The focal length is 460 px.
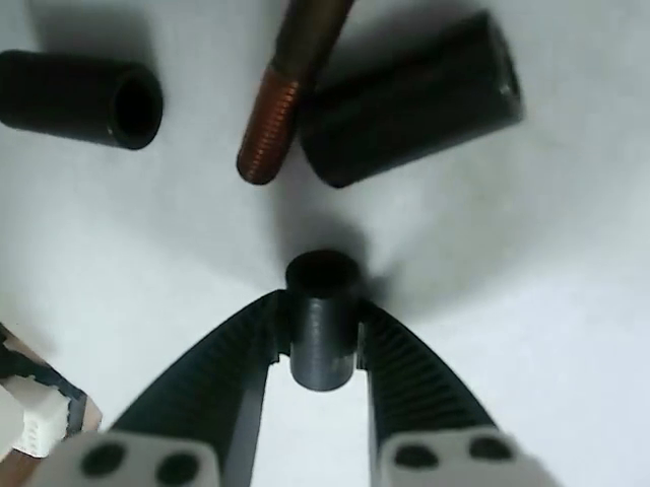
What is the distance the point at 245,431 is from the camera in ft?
0.301

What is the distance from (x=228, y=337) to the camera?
109 mm

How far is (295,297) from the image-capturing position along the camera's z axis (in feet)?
0.370

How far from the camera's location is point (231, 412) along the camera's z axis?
8.7 cm

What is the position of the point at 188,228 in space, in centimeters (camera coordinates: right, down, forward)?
(-4.2, -0.4, 13.2)

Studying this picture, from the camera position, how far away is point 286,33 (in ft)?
0.276

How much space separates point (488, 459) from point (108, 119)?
0.098m

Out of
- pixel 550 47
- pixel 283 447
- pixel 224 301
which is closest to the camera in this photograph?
pixel 550 47

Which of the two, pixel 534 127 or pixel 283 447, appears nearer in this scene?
pixel 534 127

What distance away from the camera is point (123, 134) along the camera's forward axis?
0.103 m

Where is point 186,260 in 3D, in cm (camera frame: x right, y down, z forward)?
(-4.5, 0.5, 14.0)

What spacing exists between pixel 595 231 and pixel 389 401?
5.4 centimetres

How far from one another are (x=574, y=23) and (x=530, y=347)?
2.94 inches

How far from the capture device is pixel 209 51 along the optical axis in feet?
0.321

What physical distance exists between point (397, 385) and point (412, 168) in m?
0.046

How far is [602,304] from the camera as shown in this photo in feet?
0.333

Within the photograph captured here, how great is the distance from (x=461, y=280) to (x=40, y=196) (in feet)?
0.424

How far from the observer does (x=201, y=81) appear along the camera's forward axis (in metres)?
0.103

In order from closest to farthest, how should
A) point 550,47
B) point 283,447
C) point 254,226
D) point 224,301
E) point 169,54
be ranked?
point 550,47
point 169,54
point 254,226
point 224,301
point 283,447

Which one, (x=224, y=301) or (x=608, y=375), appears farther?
(x=224, y=301)

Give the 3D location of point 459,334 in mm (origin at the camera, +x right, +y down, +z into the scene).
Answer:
(33, 24, 121)

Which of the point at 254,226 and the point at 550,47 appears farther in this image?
the point at 254,226
